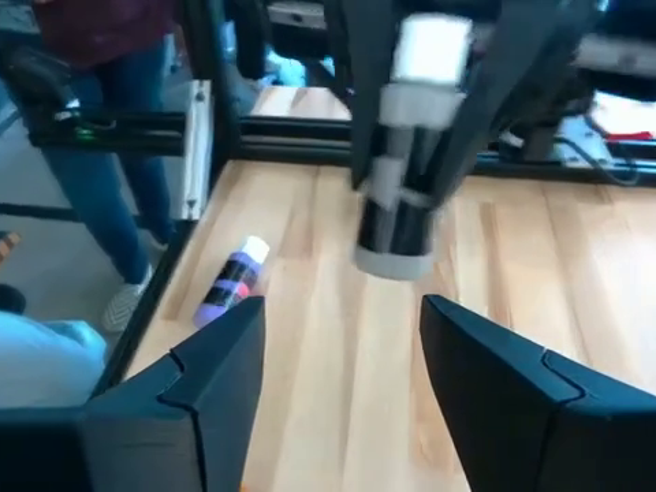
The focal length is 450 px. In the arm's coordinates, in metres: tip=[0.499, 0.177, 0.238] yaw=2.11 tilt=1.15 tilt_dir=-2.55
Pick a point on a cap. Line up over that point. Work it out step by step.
Cap: pixel (256, 248)
Spot straight below the gripper: below the image
Offset right in the image ~ -0.084 m
Offset up in the image ~ 0.231 m
Image right, in the arm's axes = (cos(yaw), sin(yaw)) = (cos(2.11), sin(2.11)) = (-0.513, 0.858)
Image up, in the arm's axes = (-sin(yaw), cos(yaw)) = (-0.858, -0.513)
Move = offset right * image right + offset up * image up = -0.084 * (-0.513, 0.858) + 0.231 * (-0.858, -0.513) = (-0.155, -0.191) m
New position = tip + move = (0.499, 0.177) + (-0.155, -0.191) = (0.344, -0.014) m
Distance to move = sqrt((-0.155)**2 + (-0.191)**2) = 0.246 m
Lined up before moving (within 0.02 m)? 0.246 >= 0.02, so no
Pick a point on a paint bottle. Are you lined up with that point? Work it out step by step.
Paint bottle: pixel (233, 287)
Spot straight below the gripper: below the image
Offset right in the image ~ -0.100 m
Offset up in the image ~ 0.182 m
Image right, in the arm's axes = (cos(yaw), sin(yaw)) = (cos(2.11), sin(2.11)) = (-0.513, 0.858)
Image up, in the arm's axes = (-sin(yaw), cos(yaw)) = (-0.858, -0.513)
Move = offset right * image right + offset up * image up = -0.100 * (-0.513, 0.858) + 0.182 * (-0.858, -0.513) = (-0.105, -0.179) m
New position = tip + move = (0.499, 0.177) + (-0.105, -0.179) = (0.394, -0.002) m
Distance to move = sqrt((-0.105)**2 + (-0.179)**2) = 0.208 m
Lined up (within 0.02 m)? 0.208 >= 0.02, so no
